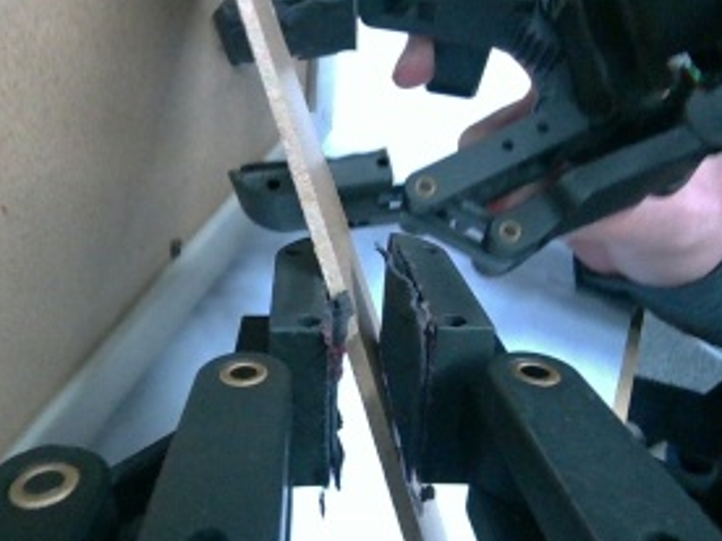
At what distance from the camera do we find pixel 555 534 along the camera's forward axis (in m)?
0.056

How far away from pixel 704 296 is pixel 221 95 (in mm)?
200

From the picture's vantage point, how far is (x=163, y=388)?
189mm

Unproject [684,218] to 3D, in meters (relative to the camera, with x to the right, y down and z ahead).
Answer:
(0.102, -0.017, 0.191)

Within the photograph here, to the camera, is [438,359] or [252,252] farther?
[252,252]

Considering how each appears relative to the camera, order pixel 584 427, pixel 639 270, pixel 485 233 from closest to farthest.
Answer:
pixel 584 427 → pixel 485 233 → pixel 639 270

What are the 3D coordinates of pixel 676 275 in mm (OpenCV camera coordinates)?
(116, 2, 222)

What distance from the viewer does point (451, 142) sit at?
321 mm

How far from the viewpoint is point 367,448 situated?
0.202m

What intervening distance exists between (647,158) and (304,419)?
107 millimetres

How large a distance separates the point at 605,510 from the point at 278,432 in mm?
32

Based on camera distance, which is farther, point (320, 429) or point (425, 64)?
point (425, 64)

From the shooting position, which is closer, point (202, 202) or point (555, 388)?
point (555, 388)

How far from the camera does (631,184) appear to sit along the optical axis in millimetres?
142

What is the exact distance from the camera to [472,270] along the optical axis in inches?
10.70

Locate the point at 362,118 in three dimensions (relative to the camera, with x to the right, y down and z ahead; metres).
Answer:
(0.000, -0.081, 0.304)

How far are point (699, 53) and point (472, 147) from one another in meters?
0.058

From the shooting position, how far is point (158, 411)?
0.184 metres

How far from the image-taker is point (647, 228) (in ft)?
0.624

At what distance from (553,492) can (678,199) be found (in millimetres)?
156

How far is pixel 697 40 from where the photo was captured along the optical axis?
141 millimetres

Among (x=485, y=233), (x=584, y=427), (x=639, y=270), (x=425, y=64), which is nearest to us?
(x=584, y=427)

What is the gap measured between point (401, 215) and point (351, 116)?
17.0cm
